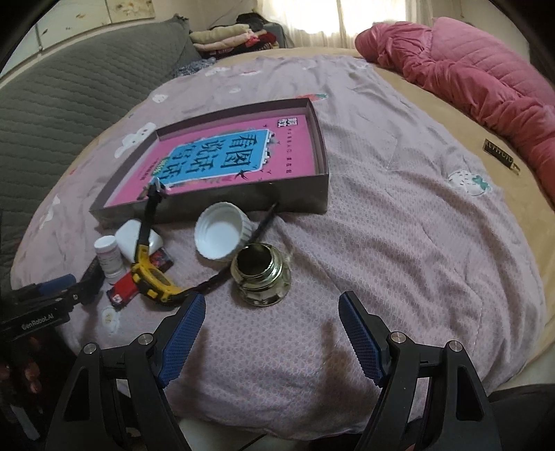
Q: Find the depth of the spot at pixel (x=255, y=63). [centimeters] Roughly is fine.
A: 69 centimeters
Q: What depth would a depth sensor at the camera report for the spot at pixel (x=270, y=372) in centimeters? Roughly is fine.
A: 12 centimeters
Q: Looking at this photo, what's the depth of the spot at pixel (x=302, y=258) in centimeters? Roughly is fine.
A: 16 centimeters
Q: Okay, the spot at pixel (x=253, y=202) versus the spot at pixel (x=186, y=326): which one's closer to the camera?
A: The spot at pixel (x=186, y=326)
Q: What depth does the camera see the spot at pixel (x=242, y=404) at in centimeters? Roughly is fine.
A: 11 centimeters
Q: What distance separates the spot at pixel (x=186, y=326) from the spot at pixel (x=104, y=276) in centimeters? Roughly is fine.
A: 18 centimeters
